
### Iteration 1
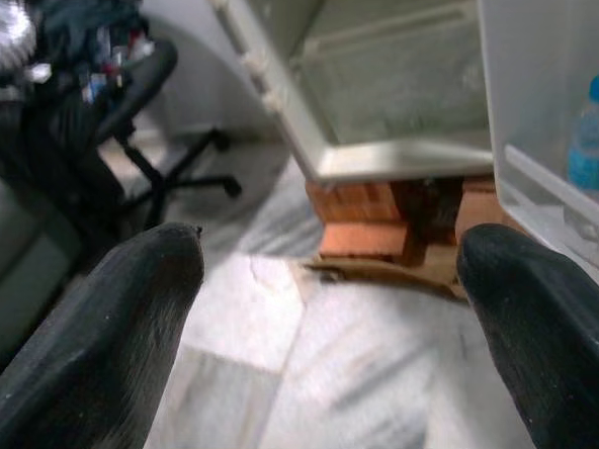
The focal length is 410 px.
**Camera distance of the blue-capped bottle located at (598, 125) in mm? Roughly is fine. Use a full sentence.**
The blue-capped bottle located at (598, 125) appears at a camera distance of 425 mm.

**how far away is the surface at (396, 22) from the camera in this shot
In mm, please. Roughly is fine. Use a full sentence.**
The estimated depth of the surface at (396, 22) from the camera is 654 mm.


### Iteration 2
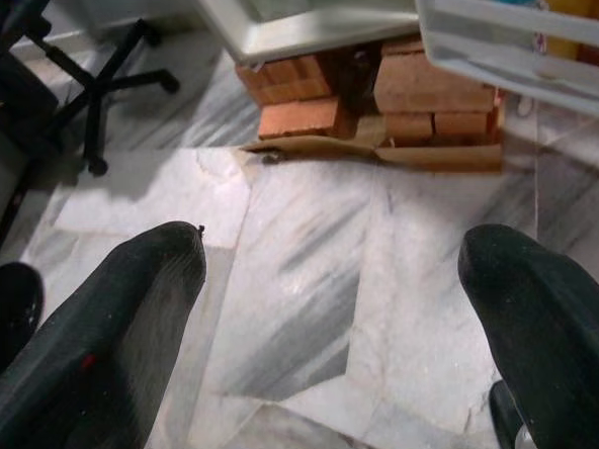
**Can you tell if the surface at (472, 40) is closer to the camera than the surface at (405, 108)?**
yes

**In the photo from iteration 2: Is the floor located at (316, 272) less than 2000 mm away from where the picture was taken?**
yes


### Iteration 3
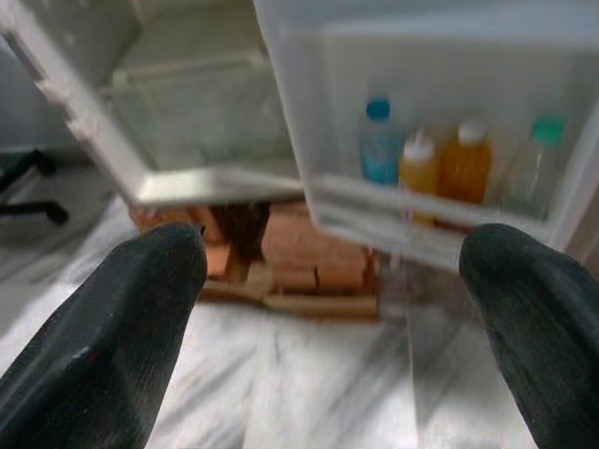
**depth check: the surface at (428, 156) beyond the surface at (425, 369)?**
no

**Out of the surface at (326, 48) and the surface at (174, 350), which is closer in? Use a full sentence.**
Between the surface at (326, 48) and the surface at (174, 350), the lens is nearest to the surface at (174, 350).

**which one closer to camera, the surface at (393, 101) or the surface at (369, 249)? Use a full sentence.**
Checking the surface at (393, 101) against the surface at (369, 249), the one with less depth is the surface at (393, 101).


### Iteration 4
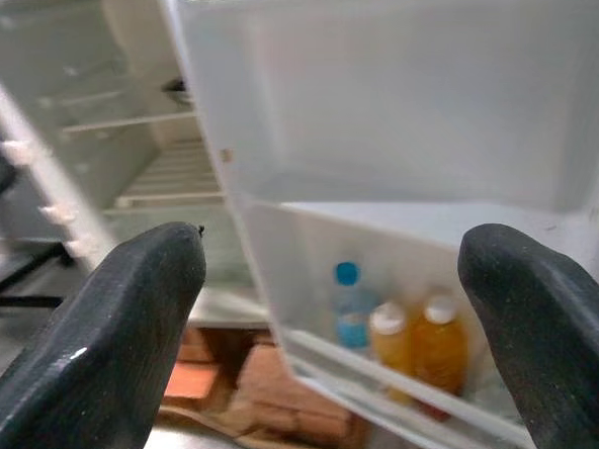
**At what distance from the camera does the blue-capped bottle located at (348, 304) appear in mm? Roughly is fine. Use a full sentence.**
Relative to the camera, the blue-capped bottle located at (348, 304) sits at a depth of 526 mm.

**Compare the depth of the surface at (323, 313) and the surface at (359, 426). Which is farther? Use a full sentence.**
Of the pair the surface at (323, 313) and the surface at (359, 426), the one farther out is the surface at (359, 426).

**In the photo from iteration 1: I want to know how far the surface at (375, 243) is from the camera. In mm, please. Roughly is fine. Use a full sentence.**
The distance from the camera to the surface at (375, 243) is 923 mm.


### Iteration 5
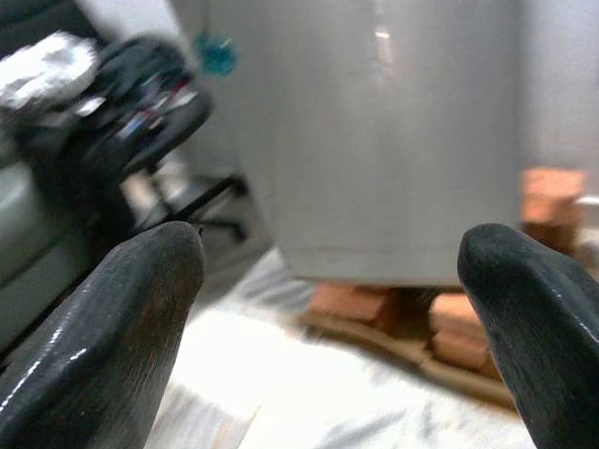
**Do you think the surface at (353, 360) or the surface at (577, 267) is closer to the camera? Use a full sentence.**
Of the two, the surface at (353, 360) and the surface at (577, 267), the one nearest the camera is the surface at (577, 267).

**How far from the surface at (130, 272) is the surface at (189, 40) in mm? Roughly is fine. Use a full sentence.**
The distance separating the surface at (189, 40) and the surface at (130, 272) is roughly 664 mm.

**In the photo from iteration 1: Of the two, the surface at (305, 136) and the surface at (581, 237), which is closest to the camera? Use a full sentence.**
Between the surface at (305, 136) and the surface at (581, 237), the one that comes first in depth is the surface at (581, 237).

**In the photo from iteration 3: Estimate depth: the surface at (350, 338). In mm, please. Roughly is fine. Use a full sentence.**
The scene depth at the surface at (350, 338) is 867 mm.

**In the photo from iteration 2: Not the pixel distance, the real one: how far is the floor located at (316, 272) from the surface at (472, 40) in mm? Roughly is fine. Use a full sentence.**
The floor located at (316, 272) and the surface at (472, 40) are 527 mm apart.

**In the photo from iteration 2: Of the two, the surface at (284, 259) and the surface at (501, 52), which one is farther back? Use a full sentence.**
Between the surface at (284, 259) and the surface at (501, 52), the greater distance from the camera belongs to the surface at (284, 259).

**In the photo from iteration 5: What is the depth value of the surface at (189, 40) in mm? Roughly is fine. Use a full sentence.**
The camera sees the surface at (189, 40) at a depth of 646 mm.

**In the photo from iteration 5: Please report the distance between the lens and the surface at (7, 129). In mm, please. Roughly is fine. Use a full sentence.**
The distance from the camera to the surface at (7, 129) comes out to 1005 mm.

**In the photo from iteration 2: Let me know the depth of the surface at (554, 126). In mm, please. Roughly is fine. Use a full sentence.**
Looking through the camera, the surface at (554, 126) is about 792 mm away.

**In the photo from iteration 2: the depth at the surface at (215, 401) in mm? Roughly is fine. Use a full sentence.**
From where the picture was taken, the surface at (215, 401) is about 865 mm away.

